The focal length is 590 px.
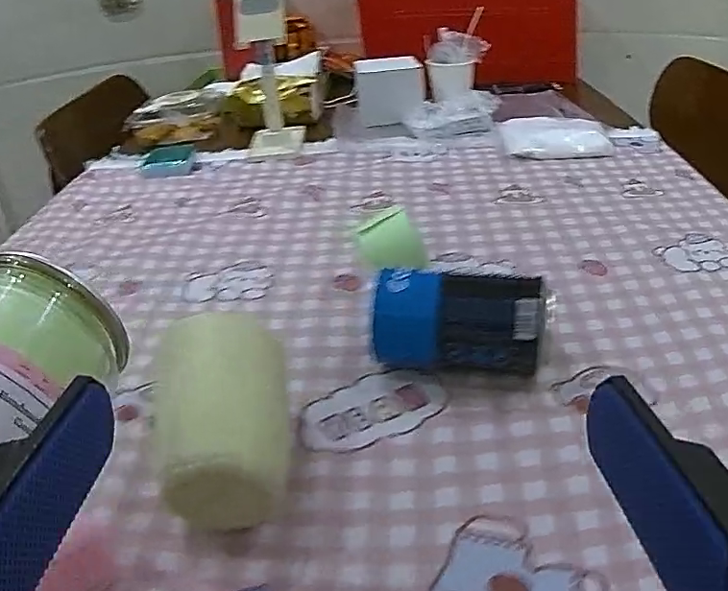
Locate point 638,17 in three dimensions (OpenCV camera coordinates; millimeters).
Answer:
(629, -606, 1130)

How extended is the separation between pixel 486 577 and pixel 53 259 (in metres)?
0.529

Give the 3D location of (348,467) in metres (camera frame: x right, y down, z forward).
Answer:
(-0.009, 0.101, 0.338)

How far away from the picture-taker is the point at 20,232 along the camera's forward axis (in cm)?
64.4

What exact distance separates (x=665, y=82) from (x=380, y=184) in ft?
2.070

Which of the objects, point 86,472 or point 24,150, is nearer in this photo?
point 86,472

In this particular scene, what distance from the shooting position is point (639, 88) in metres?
1.222

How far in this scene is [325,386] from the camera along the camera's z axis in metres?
0.400

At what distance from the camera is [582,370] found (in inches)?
15.19

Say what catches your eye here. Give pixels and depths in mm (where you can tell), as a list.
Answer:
- cream cup [221, 431]: 277 mm
- small green cup [392, 236]: 466 mm
- pink checked tablecloth [686, 281]: 456 mm
- red bag [464, 19]

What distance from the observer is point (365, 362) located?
0.418 m

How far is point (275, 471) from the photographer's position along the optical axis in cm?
28.2

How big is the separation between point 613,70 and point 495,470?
3.863ft

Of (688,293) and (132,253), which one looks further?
(132,253)

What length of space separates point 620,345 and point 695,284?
0.118m

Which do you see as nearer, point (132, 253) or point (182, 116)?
point (132, 253)

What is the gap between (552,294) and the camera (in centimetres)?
46.8

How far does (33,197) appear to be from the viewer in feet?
4.765
